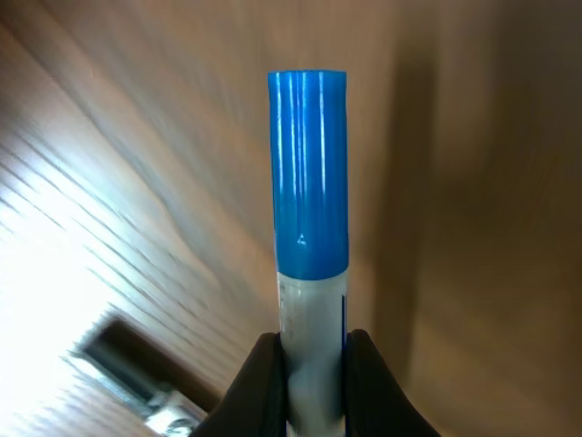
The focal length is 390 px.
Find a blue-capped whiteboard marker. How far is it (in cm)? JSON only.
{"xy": [308, 131], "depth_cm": 6.9}
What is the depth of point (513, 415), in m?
0.19
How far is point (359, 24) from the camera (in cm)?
14.3
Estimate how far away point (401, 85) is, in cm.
14.9
